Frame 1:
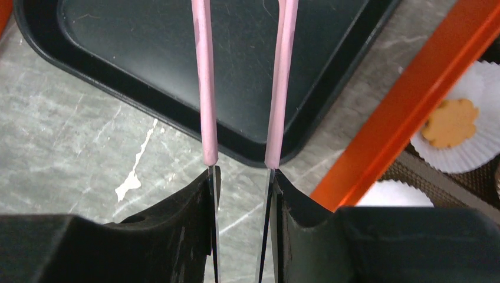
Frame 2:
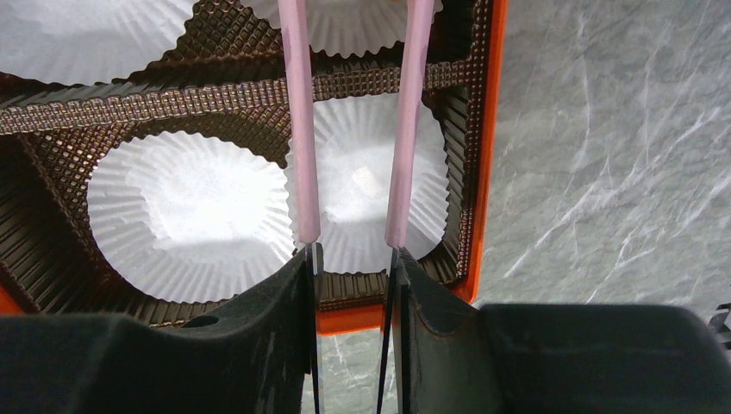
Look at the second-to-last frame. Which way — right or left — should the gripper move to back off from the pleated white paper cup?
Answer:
left
